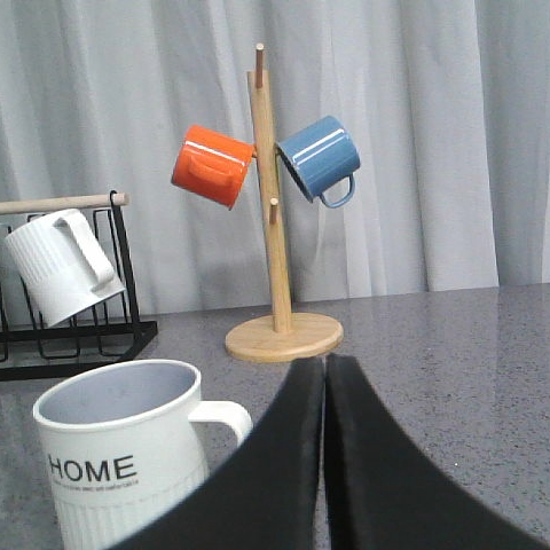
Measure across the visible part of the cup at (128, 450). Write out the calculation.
Physical size: about 9.7 cm
Edges: (47, 471), (249, 420)
Size in the image = sqrt((249 - 47)^2 + (471 - 420)^2) = 208 px
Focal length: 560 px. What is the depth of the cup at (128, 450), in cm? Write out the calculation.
Depth = focal length * physical size / size in the image = 560 * 9.7 / 208 = 26.1 cm
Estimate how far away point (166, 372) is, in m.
0.328
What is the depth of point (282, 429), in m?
0.084
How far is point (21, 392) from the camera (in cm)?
55.4
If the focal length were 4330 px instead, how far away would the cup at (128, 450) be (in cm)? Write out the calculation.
Depth = focal length * physical size / size in the image = 4330 * 9.7 / 208 = 201.9 cm
